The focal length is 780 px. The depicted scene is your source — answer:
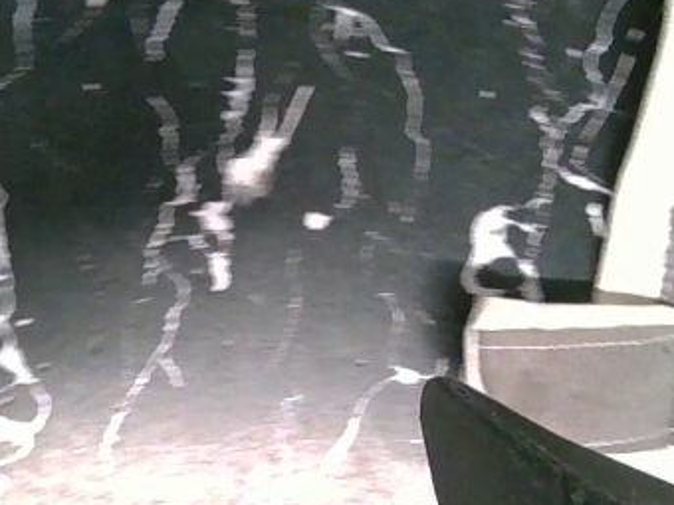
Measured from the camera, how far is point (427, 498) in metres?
0.259

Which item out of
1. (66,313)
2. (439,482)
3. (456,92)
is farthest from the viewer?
(456,92)

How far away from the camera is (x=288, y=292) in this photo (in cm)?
23.8

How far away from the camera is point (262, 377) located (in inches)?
9.40

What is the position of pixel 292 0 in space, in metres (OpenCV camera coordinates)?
(-0.013, -0.072, 0.228)

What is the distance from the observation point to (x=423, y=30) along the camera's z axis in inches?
9.43

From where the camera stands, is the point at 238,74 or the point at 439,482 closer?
the point at 439,482

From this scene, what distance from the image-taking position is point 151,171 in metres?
0.222

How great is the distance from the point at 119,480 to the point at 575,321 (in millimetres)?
147

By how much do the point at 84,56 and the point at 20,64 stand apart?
18 millimetres

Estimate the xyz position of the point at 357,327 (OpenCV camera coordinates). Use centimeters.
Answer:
(0.6, 2.4, 24.5)

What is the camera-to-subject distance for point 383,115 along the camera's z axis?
0.239 meters

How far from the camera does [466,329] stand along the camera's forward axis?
0.237 metres

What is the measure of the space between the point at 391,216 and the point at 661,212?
8.3 cm

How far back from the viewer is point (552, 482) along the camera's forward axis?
9.8 cm

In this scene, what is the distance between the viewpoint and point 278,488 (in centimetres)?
24.5

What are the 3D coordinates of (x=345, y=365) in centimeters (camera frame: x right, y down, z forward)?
(0.2, 3.5, 24.6)

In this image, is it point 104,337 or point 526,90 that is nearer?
point 104,337

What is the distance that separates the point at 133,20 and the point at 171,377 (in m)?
0.105

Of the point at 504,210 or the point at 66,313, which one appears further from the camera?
the point at 504,210

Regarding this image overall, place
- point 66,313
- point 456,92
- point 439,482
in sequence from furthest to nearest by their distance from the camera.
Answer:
1. point 456,92
2. point 66,313
3. point 439,482

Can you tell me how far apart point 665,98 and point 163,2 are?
150 mm

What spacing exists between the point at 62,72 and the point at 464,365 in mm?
152
